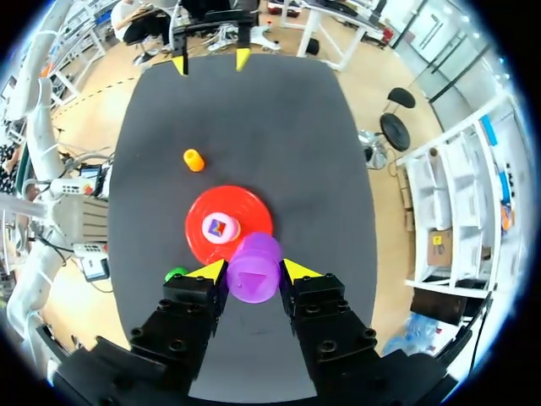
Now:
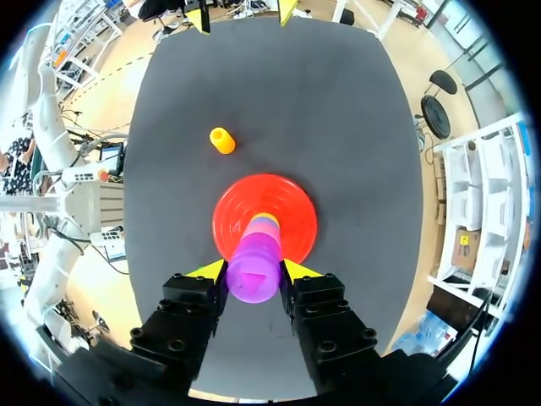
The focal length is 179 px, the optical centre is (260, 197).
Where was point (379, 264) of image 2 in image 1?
[338, 261]
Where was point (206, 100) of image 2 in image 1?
[181, 127]
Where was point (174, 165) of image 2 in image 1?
[153, 182]
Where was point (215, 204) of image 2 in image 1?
[187, 214]
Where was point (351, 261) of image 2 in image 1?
[309, 260]
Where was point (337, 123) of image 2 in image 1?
[289, 143]
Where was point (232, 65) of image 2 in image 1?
[203, 97]
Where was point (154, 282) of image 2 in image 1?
[133, 288]
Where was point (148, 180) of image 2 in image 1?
[130, 194]
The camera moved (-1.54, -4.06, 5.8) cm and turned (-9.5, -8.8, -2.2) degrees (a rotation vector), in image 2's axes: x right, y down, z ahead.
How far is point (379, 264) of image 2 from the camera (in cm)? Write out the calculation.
Same point in image 1: (338, 261)
Lens distortion: too large to triangulate
Depth ≈ 27.4 cm
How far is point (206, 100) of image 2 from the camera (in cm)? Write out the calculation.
Same point in image 1: (181, 127)
Lens distortion: too large to triangulate
Depth ≈ 31.2 cm
